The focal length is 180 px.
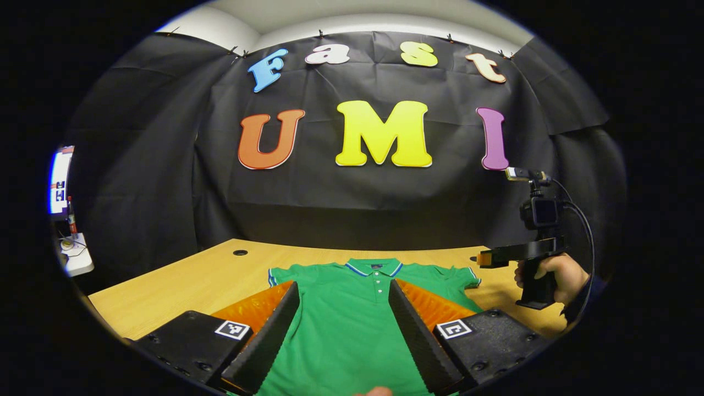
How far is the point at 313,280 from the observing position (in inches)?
14.36

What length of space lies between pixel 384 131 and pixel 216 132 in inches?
29.19

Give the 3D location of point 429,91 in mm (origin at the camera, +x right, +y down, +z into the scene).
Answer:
(347, -543, 576)

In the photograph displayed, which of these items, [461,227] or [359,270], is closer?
[359,270]

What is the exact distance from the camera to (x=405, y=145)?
1.934ft

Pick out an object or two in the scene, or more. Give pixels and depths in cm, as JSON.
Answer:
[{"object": "collar", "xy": [376, 267], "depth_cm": 44.0}, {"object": "green polo shirt", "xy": [352, 308], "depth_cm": 26.6}]

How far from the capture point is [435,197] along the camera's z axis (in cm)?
59.6

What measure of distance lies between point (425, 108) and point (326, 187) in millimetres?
545

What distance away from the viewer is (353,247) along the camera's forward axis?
623 millimetres

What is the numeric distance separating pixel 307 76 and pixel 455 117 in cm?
69.1

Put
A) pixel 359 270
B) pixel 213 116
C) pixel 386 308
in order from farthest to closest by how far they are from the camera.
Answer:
pixel 213 116
pixel 359 270
pixel 386 308

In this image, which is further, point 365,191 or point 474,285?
point 365,191

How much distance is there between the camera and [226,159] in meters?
0.603

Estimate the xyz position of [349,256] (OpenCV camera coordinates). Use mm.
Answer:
(-3, 208, 548)

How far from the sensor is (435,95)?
0.575 meters

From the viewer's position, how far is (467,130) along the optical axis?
573 millimetres

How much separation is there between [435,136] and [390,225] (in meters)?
0.427

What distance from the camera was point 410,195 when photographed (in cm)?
59.7
